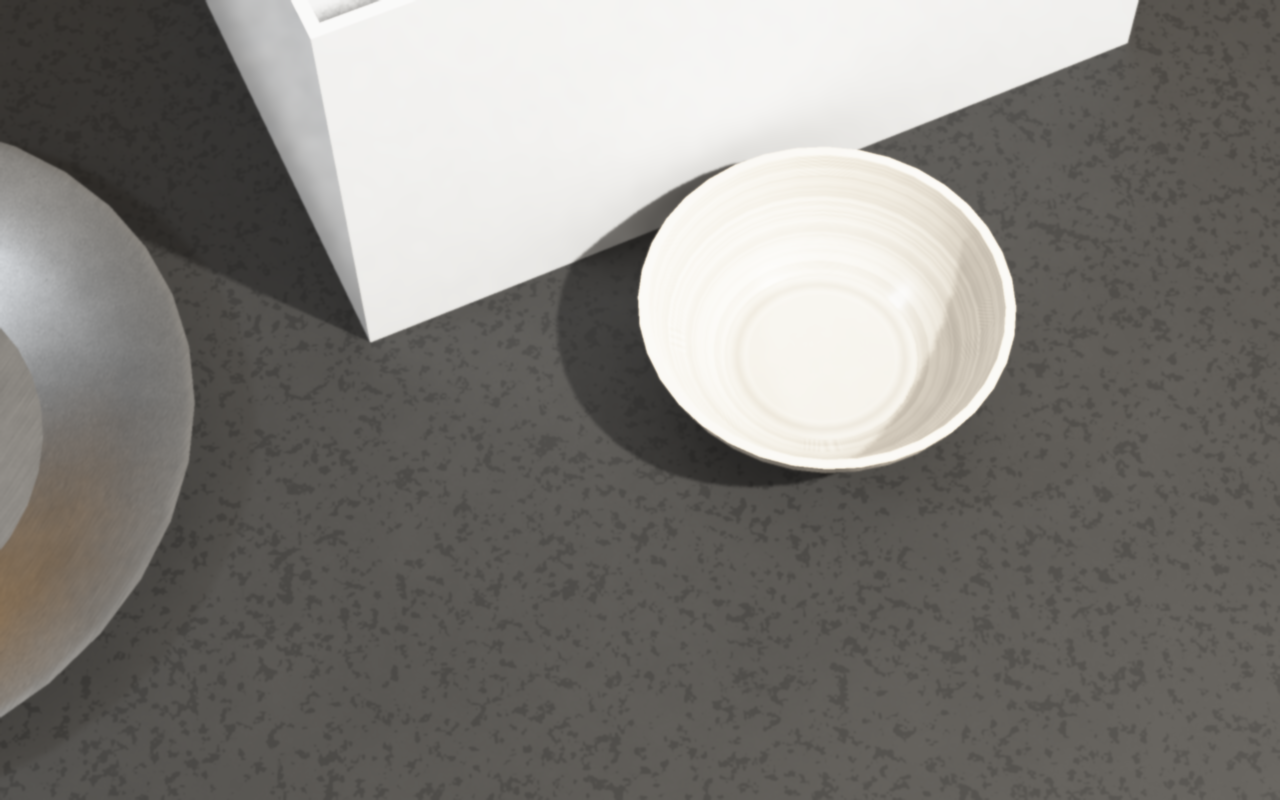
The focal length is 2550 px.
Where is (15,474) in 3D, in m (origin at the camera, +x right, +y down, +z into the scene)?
(-0.208, 0.025, 0.848)

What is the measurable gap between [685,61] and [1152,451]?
0.204m

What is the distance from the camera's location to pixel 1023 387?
0.866 meters

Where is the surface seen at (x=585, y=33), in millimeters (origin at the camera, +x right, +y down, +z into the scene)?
(-17, -113, 785)

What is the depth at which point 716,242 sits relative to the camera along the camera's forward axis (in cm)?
87.1

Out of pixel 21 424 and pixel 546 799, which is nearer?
pixel 546 799

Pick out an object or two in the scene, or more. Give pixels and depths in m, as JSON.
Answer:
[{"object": "bowl", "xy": [826, 309], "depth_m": 0.877}]

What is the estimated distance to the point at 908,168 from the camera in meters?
0.864

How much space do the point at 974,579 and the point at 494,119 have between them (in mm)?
215

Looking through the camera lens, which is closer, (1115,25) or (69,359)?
(69,359)

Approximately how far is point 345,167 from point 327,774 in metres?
0.190

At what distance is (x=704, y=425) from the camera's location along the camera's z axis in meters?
0.816

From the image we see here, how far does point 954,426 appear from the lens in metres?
0.815

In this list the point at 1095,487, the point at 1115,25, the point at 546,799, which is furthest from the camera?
the point at 1115,25

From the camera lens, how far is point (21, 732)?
31.80 inches

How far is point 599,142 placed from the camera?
83.8 cm

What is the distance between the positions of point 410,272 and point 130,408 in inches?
4.07

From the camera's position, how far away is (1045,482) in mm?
849
